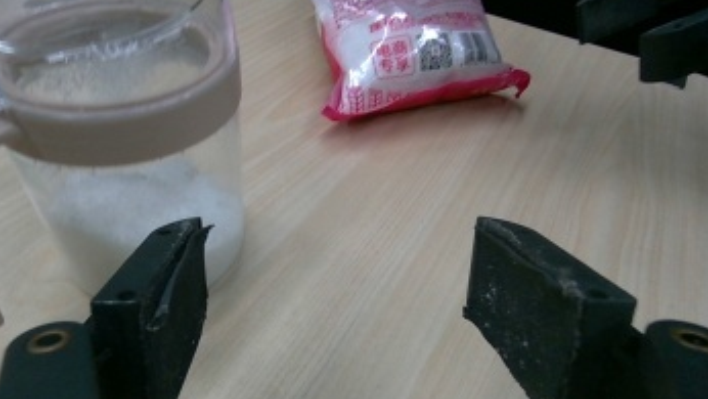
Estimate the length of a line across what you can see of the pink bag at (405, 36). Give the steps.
Real span: about 10.7 cm
Endpoints: (324, 46), (491, 26)
Span in the image = sqrt((491 - 324)^2 + (46 - 26)^2) = 168 px
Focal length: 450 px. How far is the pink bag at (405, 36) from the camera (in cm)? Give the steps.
Distance from the camera = focal length * real span / span in the image = 450 * 10.7 / 168 = 28.7 cm
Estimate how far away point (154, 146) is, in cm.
12.3
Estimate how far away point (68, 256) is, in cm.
16.5
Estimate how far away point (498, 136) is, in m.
0.285
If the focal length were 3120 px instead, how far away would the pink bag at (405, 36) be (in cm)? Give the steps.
Distance from the camera = focal length * real span / span in the image = 3120 * 10.7 / 168 = 198.7 cm
